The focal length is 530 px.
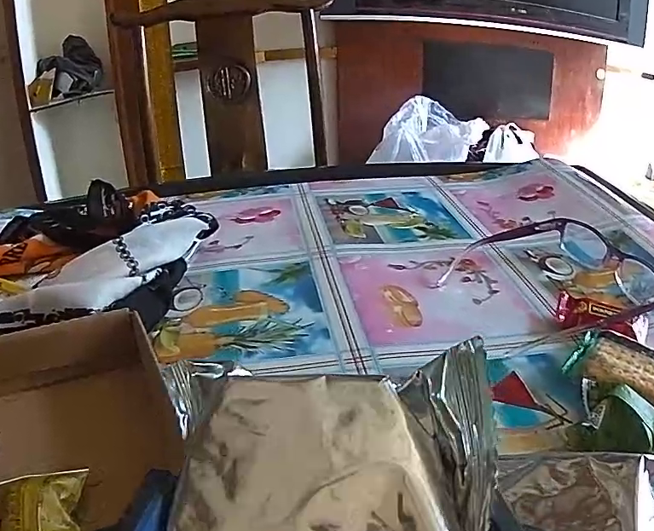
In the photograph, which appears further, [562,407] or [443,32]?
[443,32]

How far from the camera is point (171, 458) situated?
227 mm

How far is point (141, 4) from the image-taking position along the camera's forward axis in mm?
1269

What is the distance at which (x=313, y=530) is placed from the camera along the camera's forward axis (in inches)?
3.54

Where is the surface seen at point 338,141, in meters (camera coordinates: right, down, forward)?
(0.038, -0.395, 1.628)

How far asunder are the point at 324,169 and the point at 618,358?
44.2 cm

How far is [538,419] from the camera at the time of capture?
258 millimetres

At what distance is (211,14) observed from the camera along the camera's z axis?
98.6 centimetres

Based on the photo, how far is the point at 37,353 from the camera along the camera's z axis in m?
0.27

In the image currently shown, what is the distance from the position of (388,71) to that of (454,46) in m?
0.25

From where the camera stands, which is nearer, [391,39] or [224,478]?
[224,478]

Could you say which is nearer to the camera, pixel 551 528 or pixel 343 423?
pixel 343 423

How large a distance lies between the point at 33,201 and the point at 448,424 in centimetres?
168.8

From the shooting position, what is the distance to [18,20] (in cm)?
108.7

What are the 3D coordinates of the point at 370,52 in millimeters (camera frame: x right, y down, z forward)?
(135, -668, 1538)

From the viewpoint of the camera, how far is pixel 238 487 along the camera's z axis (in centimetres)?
9.7

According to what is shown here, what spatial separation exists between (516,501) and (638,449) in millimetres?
80

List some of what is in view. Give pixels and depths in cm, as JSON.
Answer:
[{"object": "small green-and-yellow snack", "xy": [31, 524], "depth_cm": 16.4}, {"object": "open cardboard box", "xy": [13, 397], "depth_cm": 26.4}, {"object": "silver foil packet", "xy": [329, 499], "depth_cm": 9.4}, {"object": "patterned cloth", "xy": [83, 261], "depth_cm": 35.2}]
